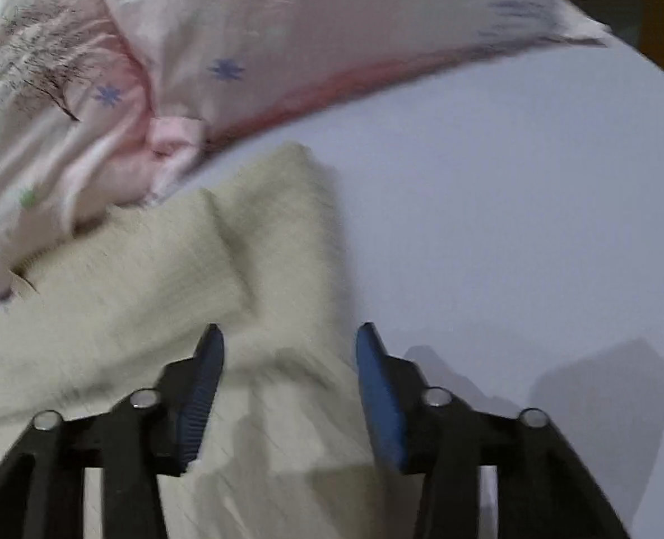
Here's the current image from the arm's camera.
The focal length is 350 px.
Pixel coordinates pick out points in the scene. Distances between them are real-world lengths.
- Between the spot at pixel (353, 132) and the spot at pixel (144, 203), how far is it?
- My estimate is 19 cm.
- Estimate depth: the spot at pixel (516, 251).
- The depth is 18 cm.
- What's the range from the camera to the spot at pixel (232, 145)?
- Looks like 29 cm.
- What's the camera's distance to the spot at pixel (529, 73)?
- Somewhere near 24 cm.
